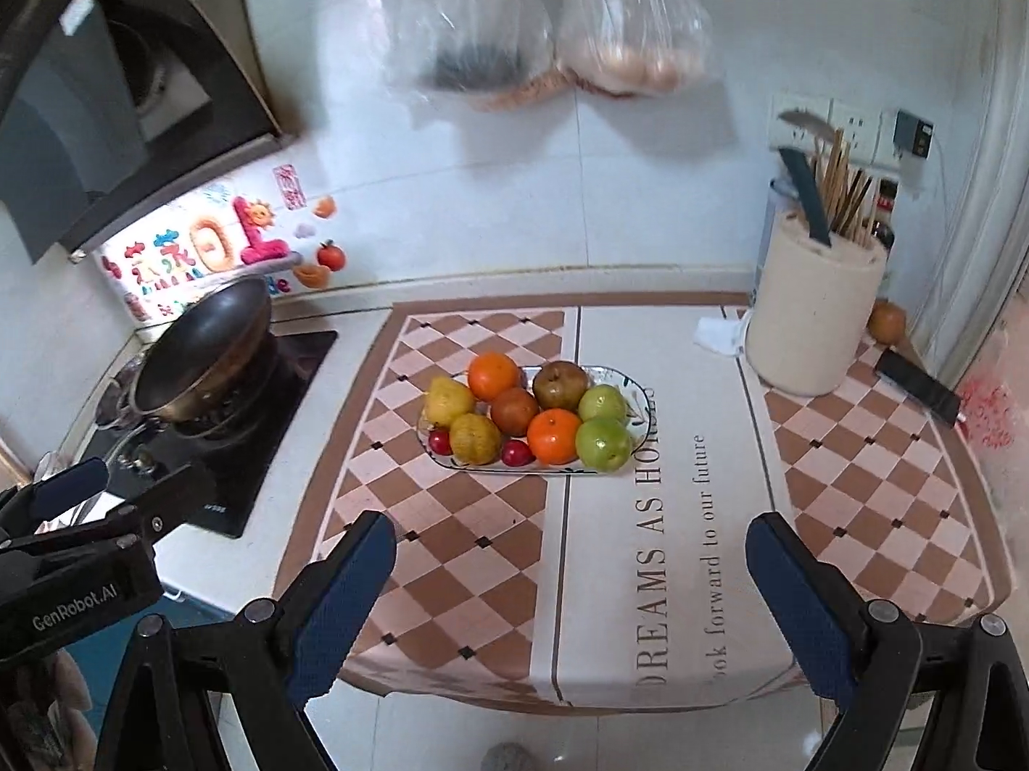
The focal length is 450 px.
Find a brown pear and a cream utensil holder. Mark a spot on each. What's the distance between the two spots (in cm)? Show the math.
Brown pear: pixel (560, 385), depth ~ 50.4 cm
Cream utensil holder: pixel (816, 311), depth ~ 45.2 cm
Difference in the image plane ~ 30.4 cm
Depth difference = 50.4 - 45.2 = 5.2 cm
Straight-line distance = sqrt(difference in the image plane**2 + depth difference**2) = sqrt(30.4**2 + 5.2**2) = 30.8 cm
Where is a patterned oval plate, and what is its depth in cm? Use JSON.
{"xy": [639, 400], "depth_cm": 53.1}
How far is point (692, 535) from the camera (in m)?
0.43
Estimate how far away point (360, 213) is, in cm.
62.7
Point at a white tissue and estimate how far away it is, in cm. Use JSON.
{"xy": [718, 337], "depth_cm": 61.7}
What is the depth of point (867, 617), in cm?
6.7
